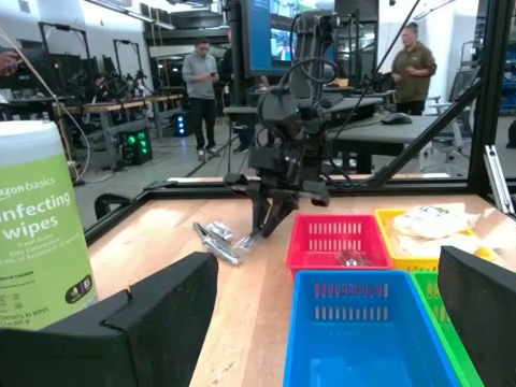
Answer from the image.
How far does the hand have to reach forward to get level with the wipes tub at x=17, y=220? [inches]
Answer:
7.8 inches
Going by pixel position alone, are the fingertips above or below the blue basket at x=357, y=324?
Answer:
above
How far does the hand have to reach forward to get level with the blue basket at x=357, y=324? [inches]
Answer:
8.6 inches
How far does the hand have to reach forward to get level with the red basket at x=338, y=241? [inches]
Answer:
15.3 inches
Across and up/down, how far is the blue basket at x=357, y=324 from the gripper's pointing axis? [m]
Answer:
0.059 meters to the right / 0.208 meters down
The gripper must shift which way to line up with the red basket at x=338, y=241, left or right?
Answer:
right
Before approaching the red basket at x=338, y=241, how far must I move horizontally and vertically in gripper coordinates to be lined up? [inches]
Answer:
2.2 inches to the right / 7.6 inches down
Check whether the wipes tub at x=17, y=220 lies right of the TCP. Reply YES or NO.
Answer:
NO
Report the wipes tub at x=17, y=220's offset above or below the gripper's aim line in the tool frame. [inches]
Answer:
3.0 inches down
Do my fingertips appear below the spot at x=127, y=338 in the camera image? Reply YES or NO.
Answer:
NO
